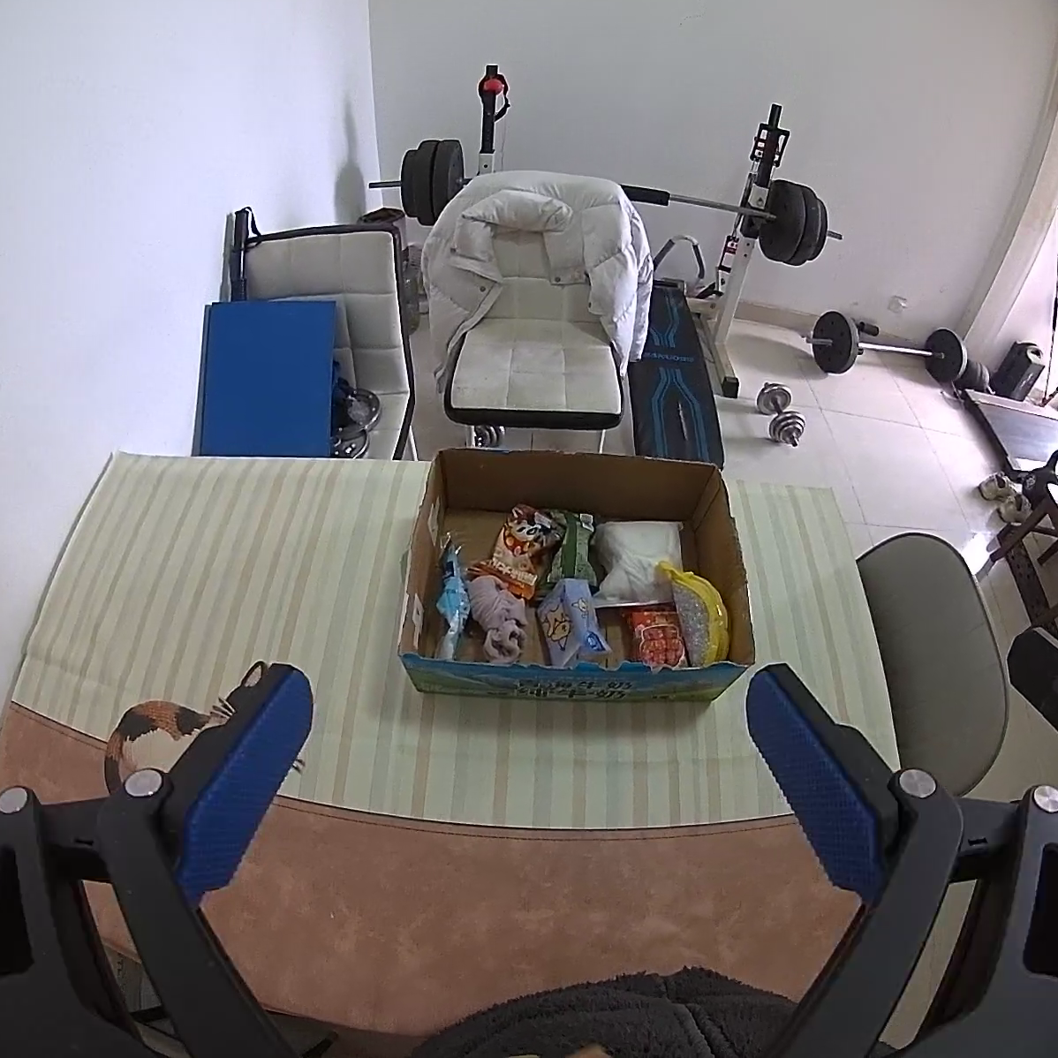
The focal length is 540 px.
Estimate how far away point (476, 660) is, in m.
0.565
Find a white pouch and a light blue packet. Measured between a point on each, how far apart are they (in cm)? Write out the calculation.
White pouch: at (638, 559), depth ≈ 59.1 cm
Light blue packet: at (567, 630), depth ≈ 55.0 cm
Difference in the image plane ≈ 10.6 cm
Depth difference = 59.1 − 55.0 = 4.1 cm
Distance = √(difference in the image plane² + depth difference²) = √(10.6² + 4.1²) = 11.4 cm
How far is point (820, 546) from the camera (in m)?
0.702
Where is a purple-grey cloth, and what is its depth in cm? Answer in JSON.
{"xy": [501, 625], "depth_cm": 54.9}
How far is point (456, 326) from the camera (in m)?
1.487
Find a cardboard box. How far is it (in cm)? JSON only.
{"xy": [708, 493], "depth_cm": 63.5}
